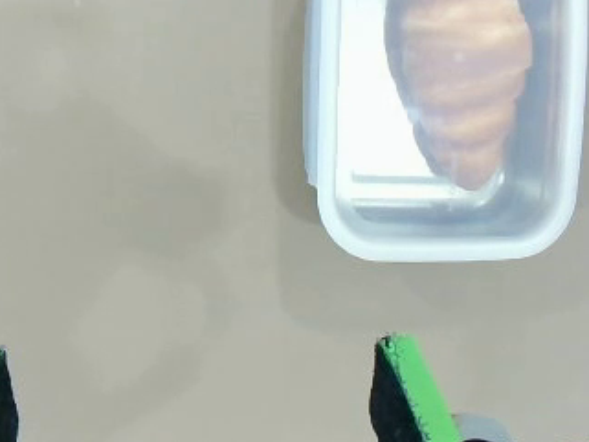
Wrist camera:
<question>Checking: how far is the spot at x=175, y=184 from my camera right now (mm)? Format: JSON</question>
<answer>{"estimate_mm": 353}</answer>
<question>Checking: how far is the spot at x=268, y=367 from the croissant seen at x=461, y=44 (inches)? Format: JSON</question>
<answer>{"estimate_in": 8.4}</answer>
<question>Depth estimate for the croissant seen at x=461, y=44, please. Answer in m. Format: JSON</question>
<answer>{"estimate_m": 0.350}</answer>
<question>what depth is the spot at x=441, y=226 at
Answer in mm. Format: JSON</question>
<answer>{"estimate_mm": 370}</answer>
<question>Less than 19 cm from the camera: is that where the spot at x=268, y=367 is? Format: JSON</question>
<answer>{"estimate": false}</answer>
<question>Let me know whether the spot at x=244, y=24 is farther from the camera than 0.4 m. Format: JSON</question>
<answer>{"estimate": false}</answer>
